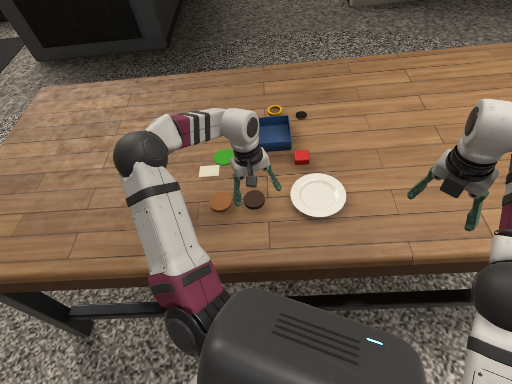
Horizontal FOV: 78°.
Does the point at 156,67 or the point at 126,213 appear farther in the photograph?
the point at 156,67

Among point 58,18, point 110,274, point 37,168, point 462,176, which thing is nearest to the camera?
point 462,176

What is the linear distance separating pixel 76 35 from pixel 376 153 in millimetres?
3435

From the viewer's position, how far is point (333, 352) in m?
0.228

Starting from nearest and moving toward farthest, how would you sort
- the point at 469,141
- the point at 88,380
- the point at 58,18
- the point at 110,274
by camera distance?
the point at 469,141 < the point at 110,274 < the point at 88,380 < the point at 58,18

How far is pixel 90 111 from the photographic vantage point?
1380 millimetres

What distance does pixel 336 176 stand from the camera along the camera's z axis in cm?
102.4

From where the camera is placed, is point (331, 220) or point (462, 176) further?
point (331, 220)

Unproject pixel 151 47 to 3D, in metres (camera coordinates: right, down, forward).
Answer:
(-1.109, -1.534, 3.349)

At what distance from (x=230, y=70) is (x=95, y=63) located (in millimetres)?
2603

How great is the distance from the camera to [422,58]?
137.4 centimetres

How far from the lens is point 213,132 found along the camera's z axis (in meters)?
0.673

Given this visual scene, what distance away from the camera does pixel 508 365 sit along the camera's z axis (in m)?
0.343

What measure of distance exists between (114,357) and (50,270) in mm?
873

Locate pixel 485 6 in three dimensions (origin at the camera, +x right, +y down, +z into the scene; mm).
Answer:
(2383, -1926, 3276)

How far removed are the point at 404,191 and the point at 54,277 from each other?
1069 mm

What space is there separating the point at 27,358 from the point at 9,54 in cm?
363.2

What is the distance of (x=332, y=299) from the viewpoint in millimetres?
1386

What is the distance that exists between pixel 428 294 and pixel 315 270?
29.02 inches

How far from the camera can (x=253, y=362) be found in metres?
0.211

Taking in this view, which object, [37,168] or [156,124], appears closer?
[156,124]

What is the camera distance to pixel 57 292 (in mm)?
1798

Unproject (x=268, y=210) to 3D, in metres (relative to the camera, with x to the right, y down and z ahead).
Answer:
(0.038, 0.057, 0.970)
